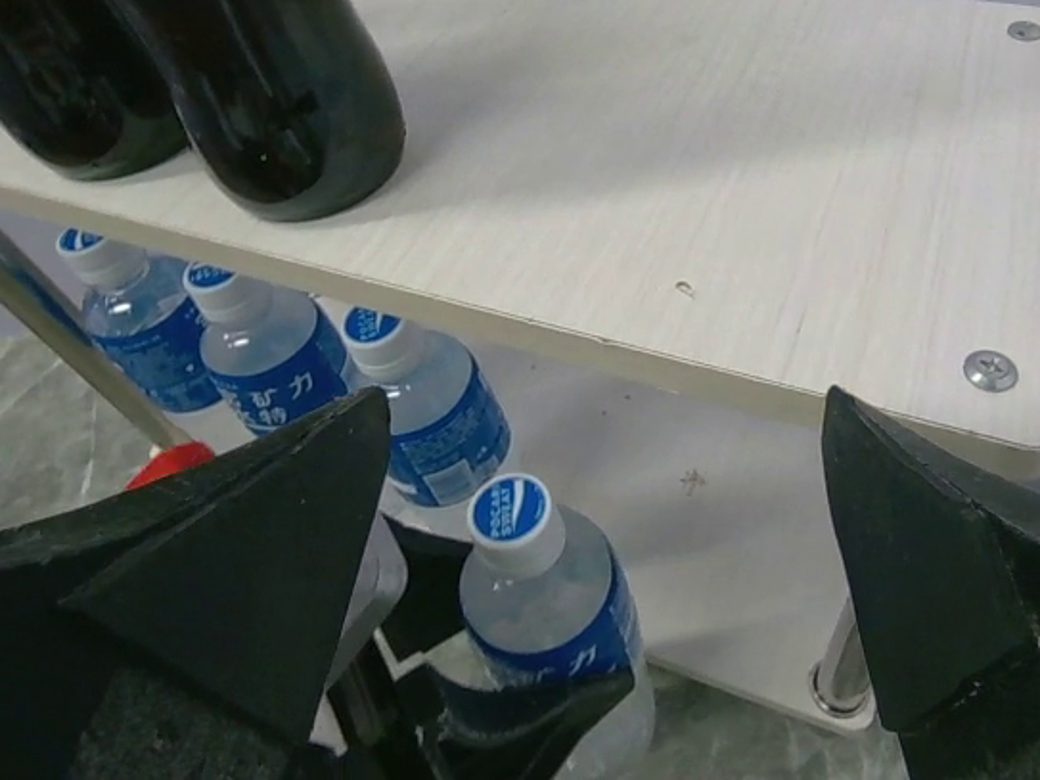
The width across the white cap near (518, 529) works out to 0.03 m.
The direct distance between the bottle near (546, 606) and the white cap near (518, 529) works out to 0.03 m.
